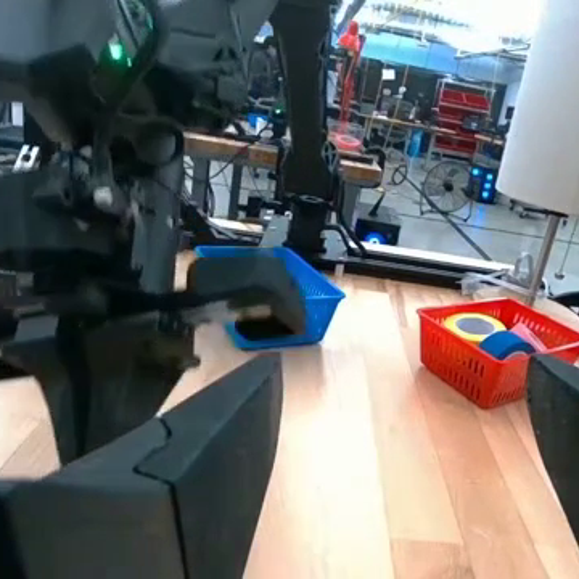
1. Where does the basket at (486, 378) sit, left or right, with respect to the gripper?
Right.
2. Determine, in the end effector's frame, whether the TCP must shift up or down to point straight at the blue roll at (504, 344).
Down.
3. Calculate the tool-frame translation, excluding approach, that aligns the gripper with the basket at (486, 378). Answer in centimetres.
Right by 9.8 centimetres, then down by 17.7 centimetres.
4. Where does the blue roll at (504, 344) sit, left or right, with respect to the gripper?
Right.
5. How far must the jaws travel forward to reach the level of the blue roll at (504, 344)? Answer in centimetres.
~32.0 centimetres.
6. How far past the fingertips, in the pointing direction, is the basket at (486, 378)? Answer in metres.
~0.303 metres.
